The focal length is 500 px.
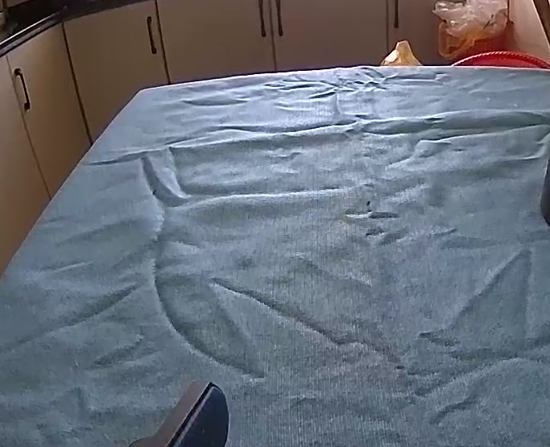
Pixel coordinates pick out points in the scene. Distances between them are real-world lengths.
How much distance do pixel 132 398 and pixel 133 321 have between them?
62 mm

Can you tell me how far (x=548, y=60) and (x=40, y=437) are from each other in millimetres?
1226

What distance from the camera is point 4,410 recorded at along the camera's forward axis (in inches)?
10.20

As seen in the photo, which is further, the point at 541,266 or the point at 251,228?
the point at 251,228

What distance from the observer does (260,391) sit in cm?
25.4

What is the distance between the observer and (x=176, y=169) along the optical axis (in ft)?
1.552

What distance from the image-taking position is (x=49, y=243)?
39.9 centimetres

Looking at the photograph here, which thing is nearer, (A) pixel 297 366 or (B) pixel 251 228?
(A) pixel 297 366

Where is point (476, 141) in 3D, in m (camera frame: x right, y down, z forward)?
(0.193, -0.083, 0.450)

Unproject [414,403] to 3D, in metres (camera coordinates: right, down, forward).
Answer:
(0.068, 0.091, 0.231)

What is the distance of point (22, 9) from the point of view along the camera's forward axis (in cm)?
146.6

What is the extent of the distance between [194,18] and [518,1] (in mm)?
986

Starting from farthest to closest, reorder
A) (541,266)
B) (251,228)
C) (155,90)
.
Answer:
(155,90)
(251,228)
(541,266)

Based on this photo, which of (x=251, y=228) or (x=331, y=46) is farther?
(x=331, y=46)

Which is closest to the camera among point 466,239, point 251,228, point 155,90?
point 466,239

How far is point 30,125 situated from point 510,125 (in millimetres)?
1351

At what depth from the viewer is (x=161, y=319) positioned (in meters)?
0.308

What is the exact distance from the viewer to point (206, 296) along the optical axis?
0.320 m

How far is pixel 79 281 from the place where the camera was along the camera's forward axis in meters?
0.352

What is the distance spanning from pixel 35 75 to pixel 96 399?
4.624 ft

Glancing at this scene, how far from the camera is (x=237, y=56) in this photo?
5.150 feet

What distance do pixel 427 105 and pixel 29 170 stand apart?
4.053 feet

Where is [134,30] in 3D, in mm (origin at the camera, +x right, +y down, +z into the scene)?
(-496, -634, 1528)
